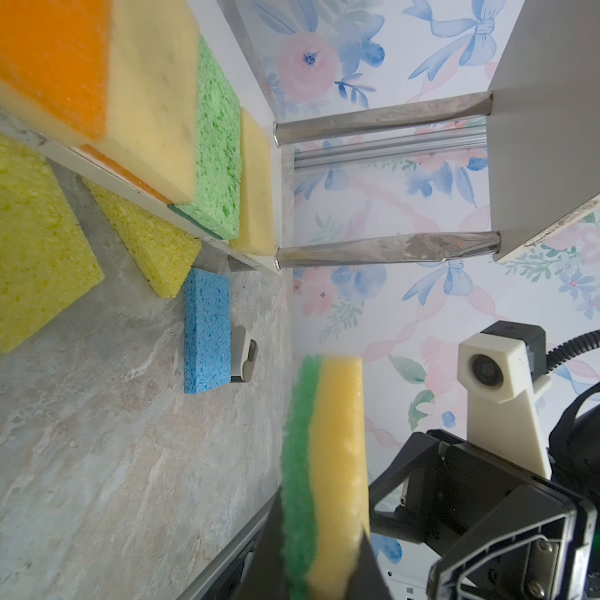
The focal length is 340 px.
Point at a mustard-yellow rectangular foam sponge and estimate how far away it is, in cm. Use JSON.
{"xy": [257, 234], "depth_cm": 31.4}
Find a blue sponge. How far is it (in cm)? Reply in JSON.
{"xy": [207, 365], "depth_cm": 36.0}
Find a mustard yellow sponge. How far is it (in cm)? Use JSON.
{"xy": [164, 248], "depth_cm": 29.1}
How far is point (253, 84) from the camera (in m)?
0.380
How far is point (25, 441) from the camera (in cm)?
18.9
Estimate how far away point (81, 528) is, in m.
0.221
